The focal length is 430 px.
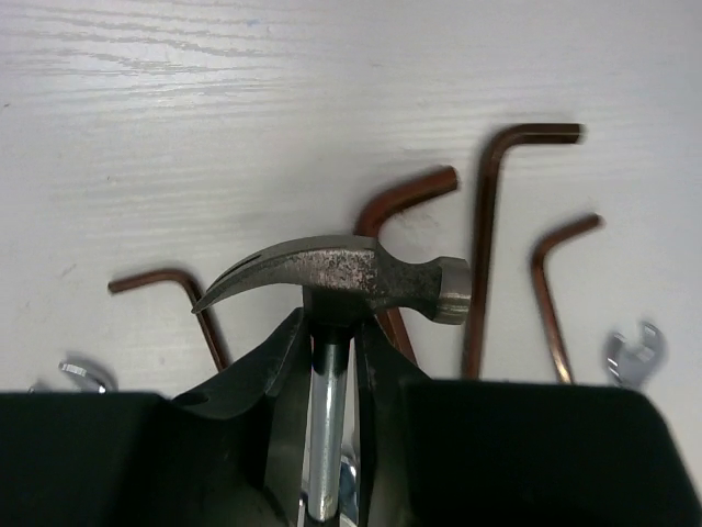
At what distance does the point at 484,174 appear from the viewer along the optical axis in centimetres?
16.4

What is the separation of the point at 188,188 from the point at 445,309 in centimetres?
10.0

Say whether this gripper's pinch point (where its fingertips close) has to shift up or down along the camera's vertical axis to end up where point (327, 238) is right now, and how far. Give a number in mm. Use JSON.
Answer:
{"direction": "up", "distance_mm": 26}

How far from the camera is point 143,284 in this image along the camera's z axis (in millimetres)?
161

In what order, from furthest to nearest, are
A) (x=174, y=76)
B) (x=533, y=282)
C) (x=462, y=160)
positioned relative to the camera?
(x=533, y=282)
(x=462, y=160)
(x=174, y=76)

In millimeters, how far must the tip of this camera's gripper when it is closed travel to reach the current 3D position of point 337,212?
42

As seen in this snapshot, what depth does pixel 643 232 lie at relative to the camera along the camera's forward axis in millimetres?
185

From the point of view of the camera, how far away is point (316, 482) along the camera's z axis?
0.165 metres

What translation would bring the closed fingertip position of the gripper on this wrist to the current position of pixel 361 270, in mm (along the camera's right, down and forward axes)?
(10, -17, -28)

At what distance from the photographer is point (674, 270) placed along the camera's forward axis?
7.61 inches

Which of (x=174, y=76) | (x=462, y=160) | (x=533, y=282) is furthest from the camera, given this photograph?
(x=533, y=282)

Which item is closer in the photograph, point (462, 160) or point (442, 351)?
point (462, 160)

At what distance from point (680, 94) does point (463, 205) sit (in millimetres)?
97

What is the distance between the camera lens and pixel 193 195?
155mm

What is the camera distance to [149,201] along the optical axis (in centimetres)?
15.3

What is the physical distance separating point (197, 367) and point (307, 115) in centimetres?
10.8

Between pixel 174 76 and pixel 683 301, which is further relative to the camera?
pixel 683 301

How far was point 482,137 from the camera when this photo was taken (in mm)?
163

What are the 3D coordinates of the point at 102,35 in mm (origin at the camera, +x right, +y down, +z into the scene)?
(-79, -75, 136)

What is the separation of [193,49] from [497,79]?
10.8 centimetres

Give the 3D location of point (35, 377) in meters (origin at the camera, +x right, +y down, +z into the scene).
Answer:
(-0.123, 0.042, 0.167)

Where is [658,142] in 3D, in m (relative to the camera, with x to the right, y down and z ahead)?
(0.128, -0.052, 0.173)

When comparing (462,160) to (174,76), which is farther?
(462,160)

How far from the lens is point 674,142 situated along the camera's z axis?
0.572 feet

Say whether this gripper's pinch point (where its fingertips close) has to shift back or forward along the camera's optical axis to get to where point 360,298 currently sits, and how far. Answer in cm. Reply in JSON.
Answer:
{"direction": "back", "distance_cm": 2.9}

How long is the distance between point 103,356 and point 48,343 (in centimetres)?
2.0

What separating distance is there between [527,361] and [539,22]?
14.0cm
